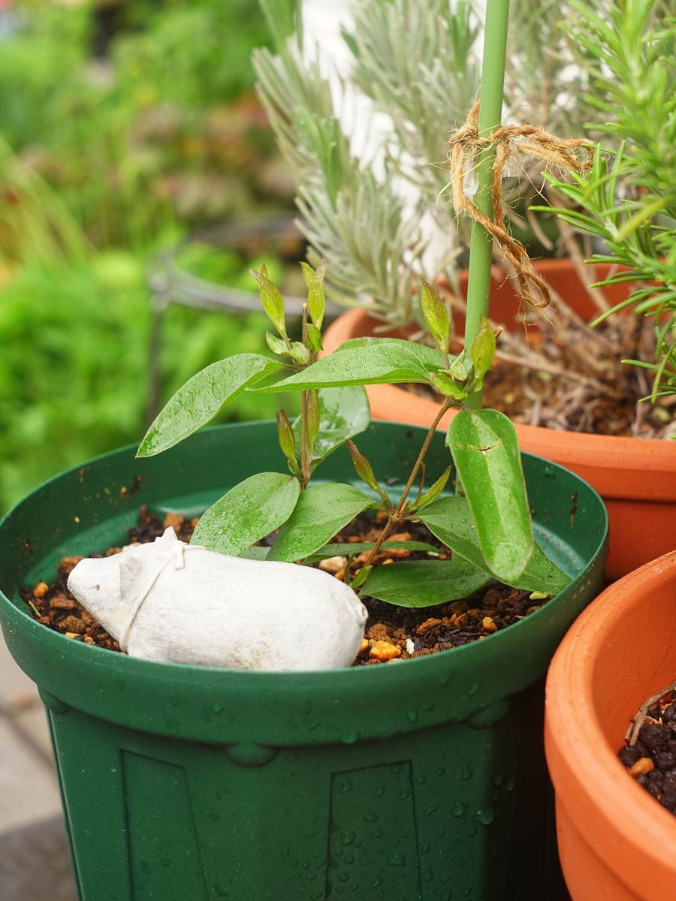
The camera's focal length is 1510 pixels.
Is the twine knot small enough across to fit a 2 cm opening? No
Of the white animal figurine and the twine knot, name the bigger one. The white animal figurine
